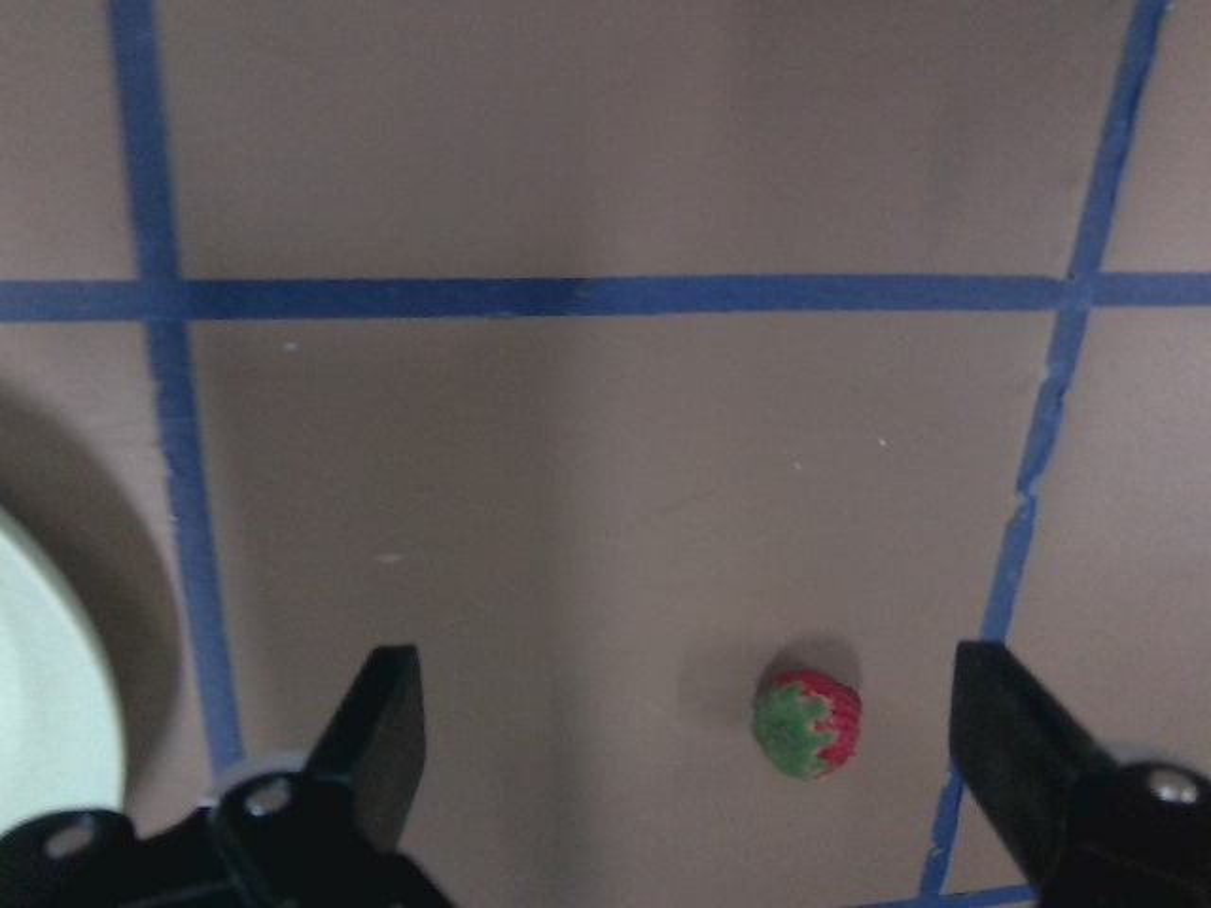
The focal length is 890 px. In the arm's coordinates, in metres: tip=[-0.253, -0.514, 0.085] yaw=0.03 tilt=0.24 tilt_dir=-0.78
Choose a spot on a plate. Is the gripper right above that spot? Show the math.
Plate: pixel (61, 714)
Spot straight below the gripper: (612, 471)
Error right in the picture: about -0.149 m
Error up in the picture: about -0.051 m
Picture right, in the arm's axes = (cos(yaw), sin(yaw)) = (cos(0.03), sin(0.03)) = (1.000, 0.030)
Picture up, in the arm's axes = (-sin(yaw), cos(yaw)) = (-0.030, 1.000)
Move = error right * picture right + error up * picture up = -0.149 * (1.000, 0.030) + (-0.051) * (-0.030, 1.000) = (-0.147, -0.055) m
New position = tip + move = (-0.253, -0.514) + (-0.147, -0.055) = (-0.400, -0.569) m
Distance to move = sqrt((-0.147)^2 + (-0.055)^2) = 0.157 m
Lined up (within 0.02 m)? 0.157 >= 0.02, so no
